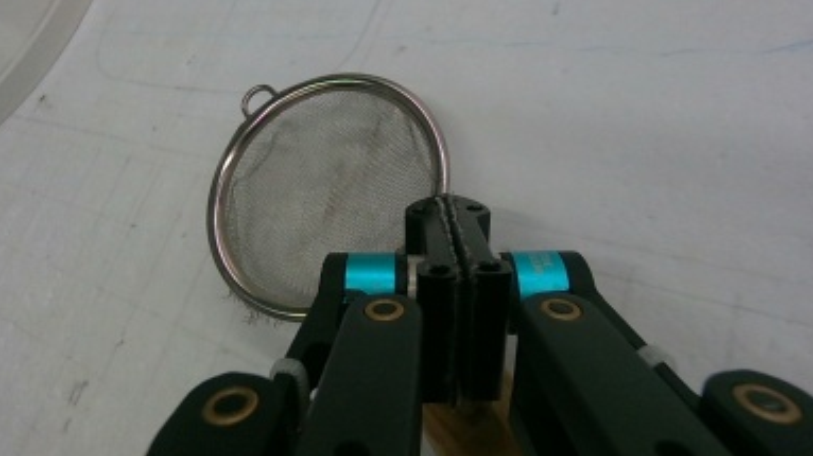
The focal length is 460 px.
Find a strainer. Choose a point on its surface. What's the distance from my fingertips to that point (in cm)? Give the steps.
Where the fingertips would meet: at (430, 244), depth ~ 11.2 cm
Strainer: at (330, 189), depth ~ 13.7 cm
Ahead = object depth - fingertip depth = 13.7 - 11.2 = 2.5 cm
Right of the fingertips ~ -2.8 cm
Down from the fingertips ~ -1.5 cm
Distance = sqrt(ahead**2 + right**2 + down**2) = sqrt(2.5**2 + (-2.8)**2 + (-1.5)**2) = 4.0 cm
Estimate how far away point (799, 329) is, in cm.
8.6
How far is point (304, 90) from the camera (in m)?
0.14
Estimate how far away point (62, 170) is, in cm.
19.0
